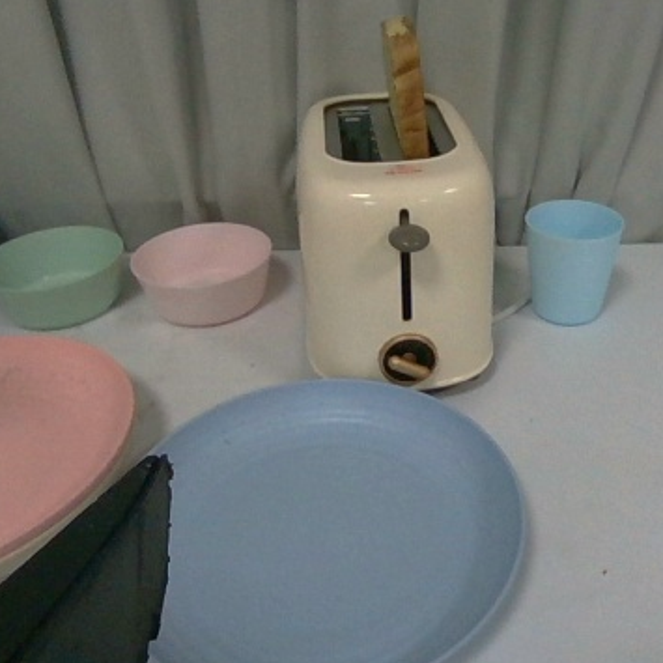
Operator: How deep is the blue plate at <348, 512> relative to the fingertips, in the gripper's pointing direction, in cm?
Robot: 23.4
Operator: the toaster at <396, 232> less than 30 cm from the end effector fingertips
Reply YES or NO.
Robot: NO
Operator: Give the lateral move that would center the gripper on the blue plate at <348, 512>. Use cm. Use signs: + is left.
Robot: +2.9
